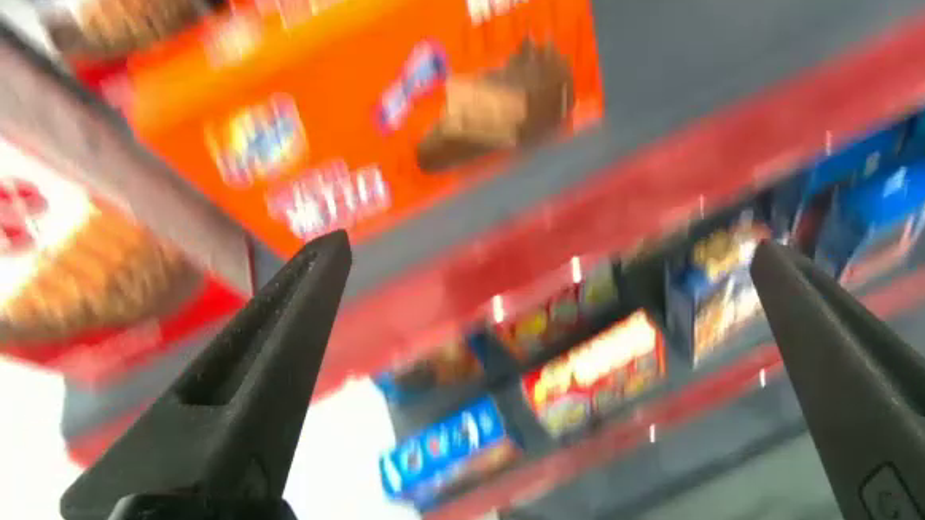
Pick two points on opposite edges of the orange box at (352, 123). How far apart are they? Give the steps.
Physical size ≈ 20.7 cm
Opposite edges: (132, 123), (589, 123)
Apparent size = 589 − 132 = 457 px
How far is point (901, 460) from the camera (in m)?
0.08
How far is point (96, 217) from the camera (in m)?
0.20
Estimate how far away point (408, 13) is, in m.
0.19
